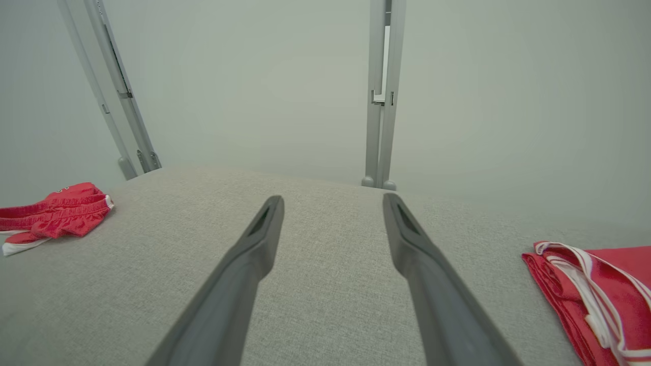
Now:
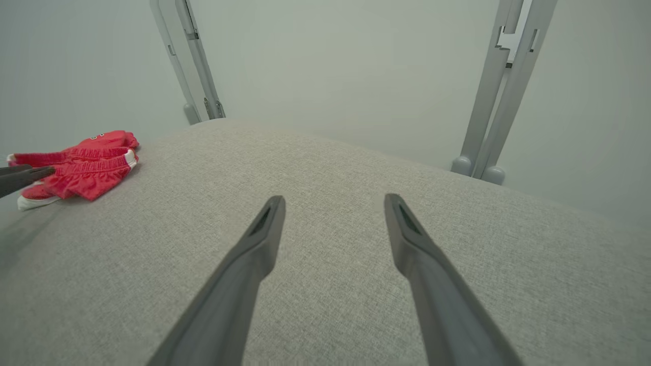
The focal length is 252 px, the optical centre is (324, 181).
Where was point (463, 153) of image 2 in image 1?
[366, 174]
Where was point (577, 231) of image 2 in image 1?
[411, 203]
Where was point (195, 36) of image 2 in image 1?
[128, 95]
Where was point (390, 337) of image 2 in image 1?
[315, 261]
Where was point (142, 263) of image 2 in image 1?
[151, 263]
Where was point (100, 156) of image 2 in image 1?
[79, 203]
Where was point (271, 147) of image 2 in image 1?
[224, 182]
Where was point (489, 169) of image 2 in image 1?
[385, 182]
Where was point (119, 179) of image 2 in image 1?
[102, 218]
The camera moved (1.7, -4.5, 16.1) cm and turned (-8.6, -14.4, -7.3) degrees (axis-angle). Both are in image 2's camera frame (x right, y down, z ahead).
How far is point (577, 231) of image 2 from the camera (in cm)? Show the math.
Match in image 1: (411, 203)
Lens distortion: too large to triangulate
Depth by eye ~ 22.1 cm
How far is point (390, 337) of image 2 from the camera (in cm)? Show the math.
Match in image 1: (315, 261)
Lens distortion: small
Without the rotation = (315, 261) rotated by (8.6, 14.4, 7.3) degrees = (371, 224)
Shift in y = 224 - 337 = -113 px
Pixels from centre = 224 - 181 = 43 px
Depth = (focal length * move down - pixels from centre * move ahead) / shift = (252 * (-4.5) - 43 * 16.1) / (-113) = (-1134 - 692.3) / (-113) = -1826.3 / (-113) = 16.2 cm
